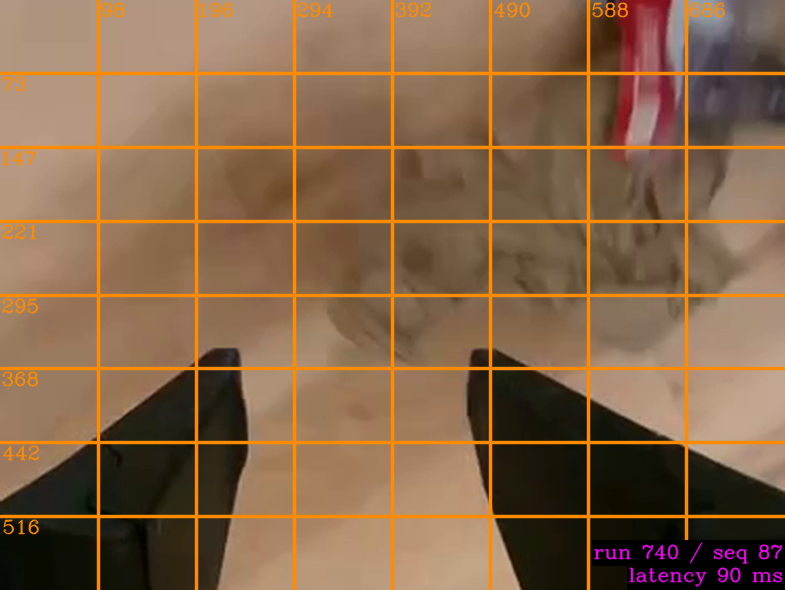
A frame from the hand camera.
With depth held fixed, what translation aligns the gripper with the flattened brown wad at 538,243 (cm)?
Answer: 5.0 cm right and 0.1 cm up.
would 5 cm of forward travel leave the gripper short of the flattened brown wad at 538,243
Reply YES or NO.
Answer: YES.
